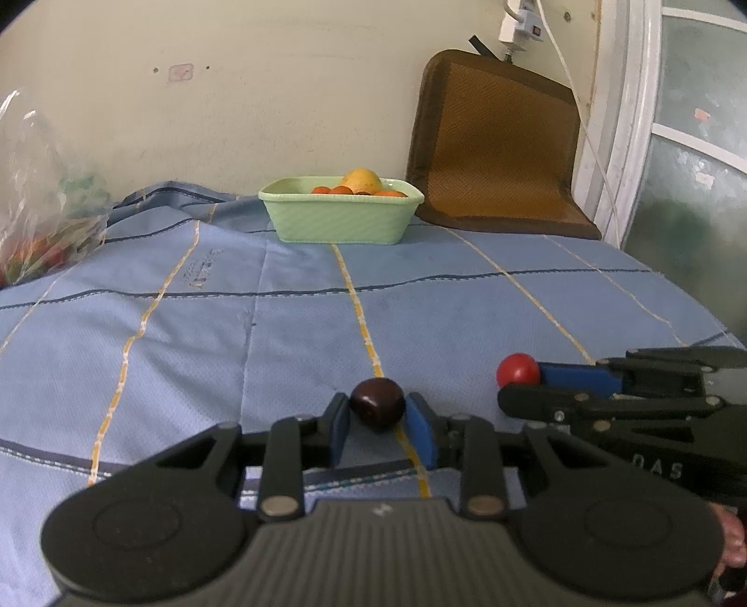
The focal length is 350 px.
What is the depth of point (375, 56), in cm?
40.2
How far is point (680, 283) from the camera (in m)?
0.475
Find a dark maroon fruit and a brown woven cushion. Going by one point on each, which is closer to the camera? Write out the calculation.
Dark maroon fruit: pixel (377, 403), depth ≈ 15.2 cm
Brown woven cushion: pixel (500, 145), depth ≈ 52.4 cm
Depths: 15.2 < 52.4
Answer: dark maroon fruit
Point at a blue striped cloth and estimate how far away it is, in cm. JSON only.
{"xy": [280, 336], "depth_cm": 21.6}
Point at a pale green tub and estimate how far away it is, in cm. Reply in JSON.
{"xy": [339, 220], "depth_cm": 33.6}
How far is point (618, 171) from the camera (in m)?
0.554
